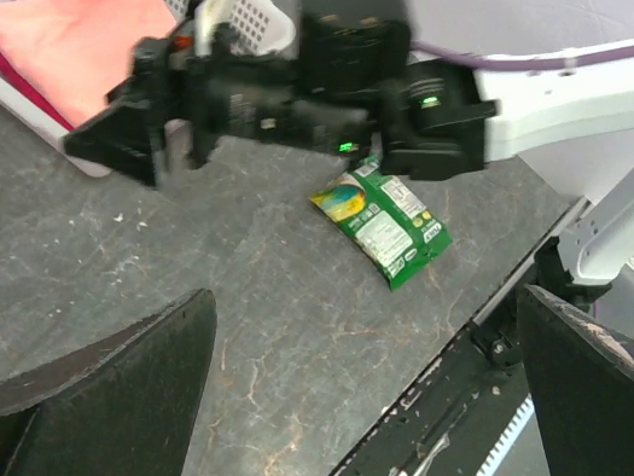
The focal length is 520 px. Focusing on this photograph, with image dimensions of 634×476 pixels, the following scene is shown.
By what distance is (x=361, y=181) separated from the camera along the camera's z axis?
2.263ft

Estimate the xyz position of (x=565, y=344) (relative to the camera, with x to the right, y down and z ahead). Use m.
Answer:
(0.053, 0.023, 0.107)

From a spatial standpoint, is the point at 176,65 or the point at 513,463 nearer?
the point at 176,65

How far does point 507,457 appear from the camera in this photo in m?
0.579

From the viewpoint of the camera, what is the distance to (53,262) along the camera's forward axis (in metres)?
0.547

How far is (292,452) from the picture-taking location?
519 mm

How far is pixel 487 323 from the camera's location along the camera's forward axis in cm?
66.2

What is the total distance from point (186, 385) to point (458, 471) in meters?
0.511

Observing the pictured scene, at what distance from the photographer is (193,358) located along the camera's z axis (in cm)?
13.5

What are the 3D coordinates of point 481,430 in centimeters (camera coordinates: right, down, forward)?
(18.9, 22.2, 58.5)

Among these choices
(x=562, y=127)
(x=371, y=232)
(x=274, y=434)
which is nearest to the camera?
(x=562, y=127)

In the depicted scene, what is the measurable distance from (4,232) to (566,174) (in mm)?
823

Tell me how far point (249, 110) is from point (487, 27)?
2.178ft

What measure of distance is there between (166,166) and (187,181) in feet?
0.920

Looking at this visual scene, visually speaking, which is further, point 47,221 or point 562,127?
point 47,221

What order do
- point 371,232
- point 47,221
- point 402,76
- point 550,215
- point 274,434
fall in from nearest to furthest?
1. point 402,76
2. point 274,434
3. point 47,221
4. point 371,232
5. point 550,215

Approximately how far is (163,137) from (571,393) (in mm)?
309

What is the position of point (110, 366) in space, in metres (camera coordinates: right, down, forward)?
(-0.035, 0.022, 0.094)

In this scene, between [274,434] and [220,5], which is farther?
[274,434]

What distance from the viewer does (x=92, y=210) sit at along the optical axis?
0.588 m

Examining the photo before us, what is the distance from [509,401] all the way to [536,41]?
1.836 feet

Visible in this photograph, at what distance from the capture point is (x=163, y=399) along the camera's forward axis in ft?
0.377

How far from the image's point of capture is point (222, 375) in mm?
538
